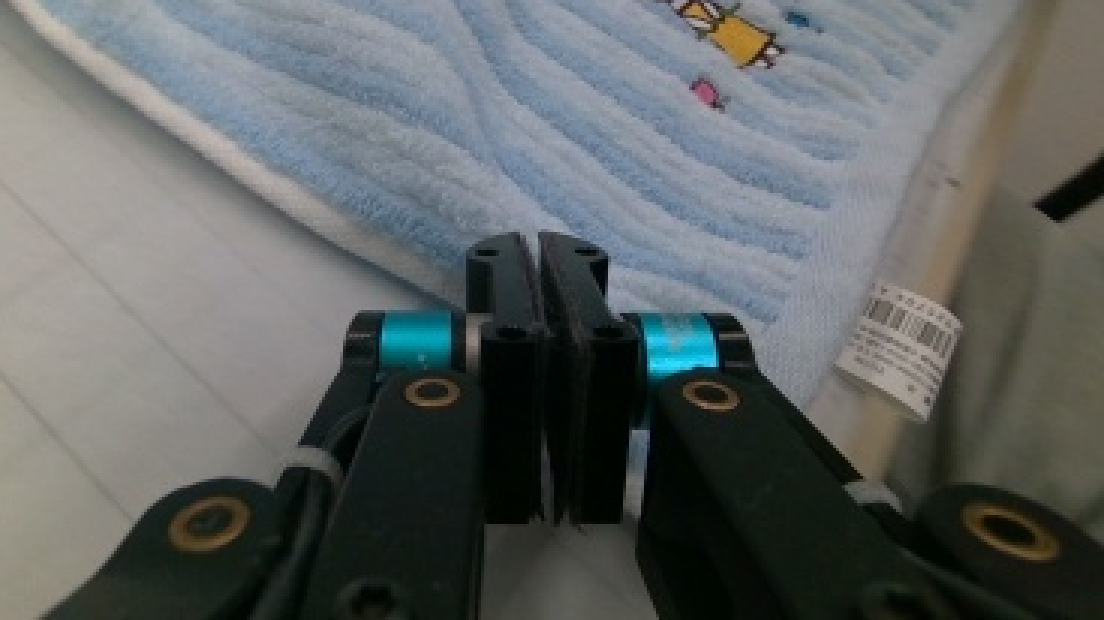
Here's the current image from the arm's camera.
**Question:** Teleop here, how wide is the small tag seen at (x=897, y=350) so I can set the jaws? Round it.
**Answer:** around 0.02 m

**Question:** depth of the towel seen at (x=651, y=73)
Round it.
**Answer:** around 0.16 m

